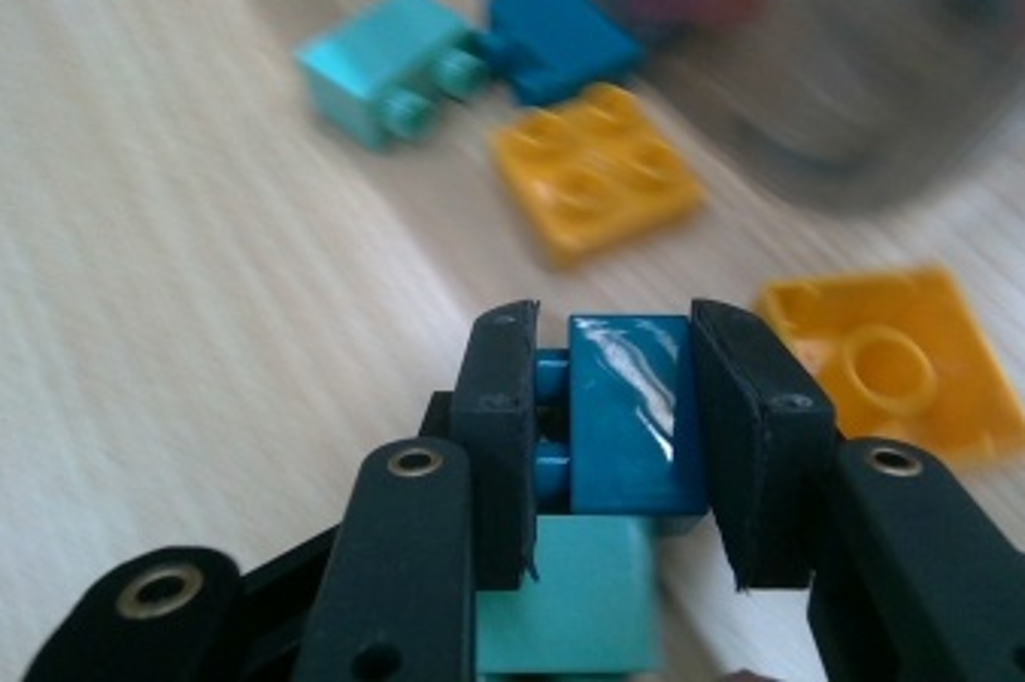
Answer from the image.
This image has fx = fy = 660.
Q1. how wide would u say the dark blue brick is
A1. 0.6 inches

